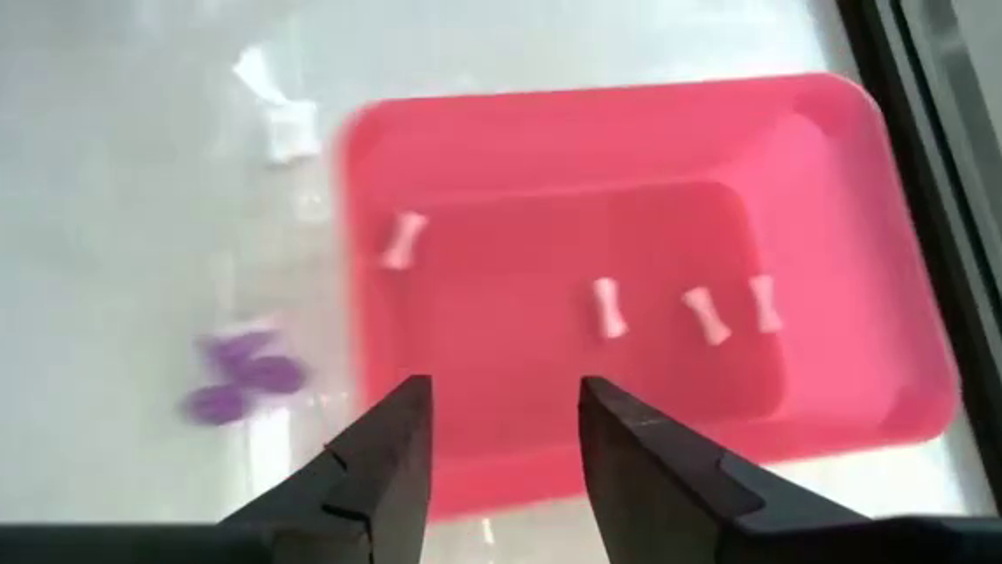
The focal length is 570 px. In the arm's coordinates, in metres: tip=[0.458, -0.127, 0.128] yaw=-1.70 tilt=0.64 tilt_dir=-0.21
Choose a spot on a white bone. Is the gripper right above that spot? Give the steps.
White bone: pixel (699, 300)
Where the gripper would land: (473, 441)
Offset right in the image ≈ 0.095 m
Offset up in the image ≈ 0.059 m
Image right, in the arm's axes = (cos(yaw), sin(yaw)) = (cos(-1.70), sin(-1.70)) = (-0.129, -0.992)
Image up, in the arm's axes = (-sin(yaw), cos(yaw)) = (0.992, -0.129)
Move = offset right · image right + offset up · image up = 0.095 · (-0.129, -0.992) + 0.059 · (0.992, -0.129) = (0.046, -0.102) m
Target = tip + move = (0.458, -0.127) + (0.046, -0.102) = (0.504, -0.229) m
Distance to move = √(0.046² + (-0.102)²) = 0.112 m
Lined up (within 0.02 m)? 0.112 ≥ 0.02, so no
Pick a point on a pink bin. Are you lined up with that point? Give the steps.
Pink bin: pixel (671, 190)
Where the gripper would land: (473, 441)
Offset right in the image ≈ 0.087 m
Offset up in the image ≈ 0.108 m
Image right, in the arm's axes = (cos(yaw), sin(yaw)) = (cos(-1.70), sin(-1.70)) = (-0.129, -0.992)
Image up, in the arm's axes = (-sin(yaw), cos(yaw)) = (0.992, -0.129)
Move = offset right · image right + offset up · image up = 0.087 · (-0.129, -0.992) + 0.108 · (0.992, -0.129) = (0.096, -0.100) m
Target = tip + move = (0.458, -0.127) + (0.096, -0.100) = (0.554, -0.227) m
Distance to move = √(0.096² + (-0.100)²) = 0.139 m
Lined up (within 0.02 m)? 0.139 ≥ 0.02, so no
